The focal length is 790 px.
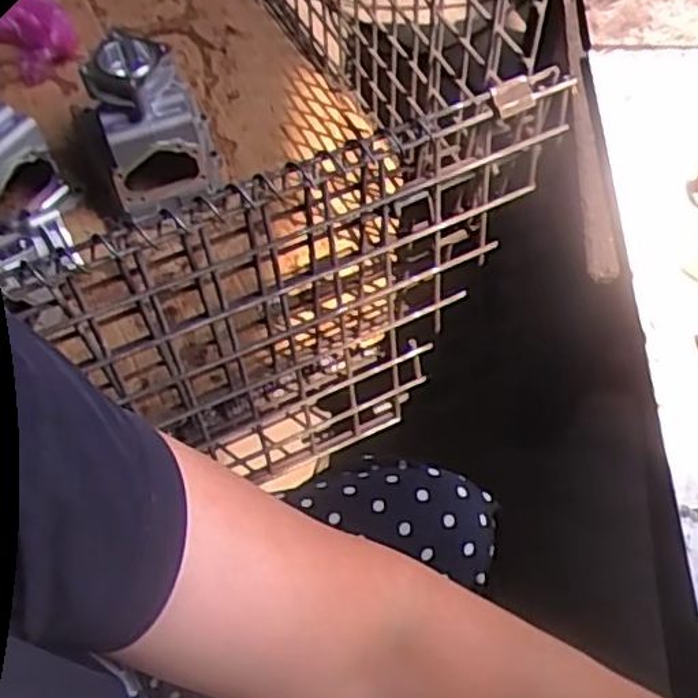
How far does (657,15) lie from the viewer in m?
0.784

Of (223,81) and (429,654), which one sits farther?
(223,81)

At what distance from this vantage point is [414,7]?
0.853 metres

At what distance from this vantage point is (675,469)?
0.528 meters

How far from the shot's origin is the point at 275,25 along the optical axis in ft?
3.977

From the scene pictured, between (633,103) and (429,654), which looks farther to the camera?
(633,103)

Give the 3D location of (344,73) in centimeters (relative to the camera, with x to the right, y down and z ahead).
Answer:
(-0.6, -39.1, 111.0)

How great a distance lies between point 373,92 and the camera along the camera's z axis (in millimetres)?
1040

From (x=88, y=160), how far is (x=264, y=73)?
290 millimetres

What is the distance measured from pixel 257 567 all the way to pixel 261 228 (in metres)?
0.417

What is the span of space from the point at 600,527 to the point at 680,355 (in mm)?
558

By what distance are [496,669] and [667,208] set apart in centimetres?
44.7

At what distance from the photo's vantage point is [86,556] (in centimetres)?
24.1

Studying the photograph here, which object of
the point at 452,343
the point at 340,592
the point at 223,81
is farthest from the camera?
the point at 223,81

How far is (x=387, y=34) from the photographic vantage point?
0.953m

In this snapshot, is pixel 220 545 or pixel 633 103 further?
pixel 633 103

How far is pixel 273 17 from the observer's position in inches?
47.98

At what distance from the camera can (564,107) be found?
71.4 cm

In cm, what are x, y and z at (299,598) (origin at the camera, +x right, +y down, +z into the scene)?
(-1.8, 9.2, 29.2)

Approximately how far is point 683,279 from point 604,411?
0.394 m

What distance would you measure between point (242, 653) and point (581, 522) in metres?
0.883

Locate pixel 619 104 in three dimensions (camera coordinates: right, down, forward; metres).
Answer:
(0.250, -0.226, 0.723)

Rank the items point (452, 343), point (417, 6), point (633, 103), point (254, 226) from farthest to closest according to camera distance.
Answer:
1. point (452, 343)
2. point (417, 6)
3. point (633, 103)
4. point (254, 226)
